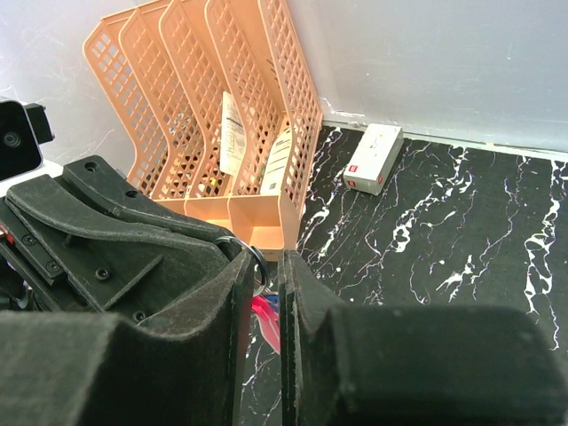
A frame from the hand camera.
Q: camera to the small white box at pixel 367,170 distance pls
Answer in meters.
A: 0.527
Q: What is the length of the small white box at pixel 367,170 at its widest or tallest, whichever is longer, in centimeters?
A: 11.8
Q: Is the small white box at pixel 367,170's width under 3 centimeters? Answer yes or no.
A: No.
